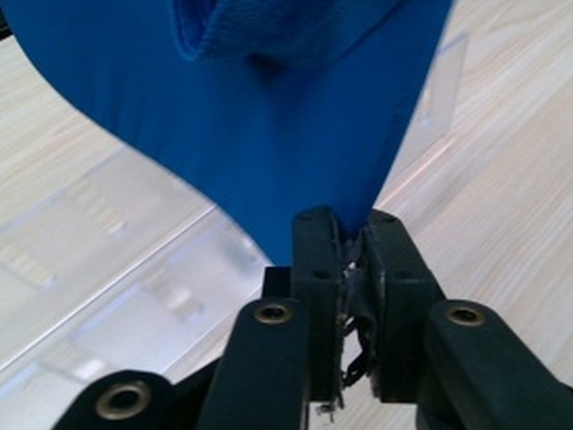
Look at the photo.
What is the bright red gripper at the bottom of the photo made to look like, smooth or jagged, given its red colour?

The gripper is black, not red.

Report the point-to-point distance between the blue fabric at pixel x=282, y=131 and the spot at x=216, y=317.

11.3 cm

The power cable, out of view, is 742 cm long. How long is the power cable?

742 cm

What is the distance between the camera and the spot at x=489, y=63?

31.0 cm

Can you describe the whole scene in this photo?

A black gripper with two jaws is pinching the lower tip of a piece of blue fabric. Behind it are clear plastic pieces resting on a surface with a pale wood grain.

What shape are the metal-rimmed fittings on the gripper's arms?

Round, like rings

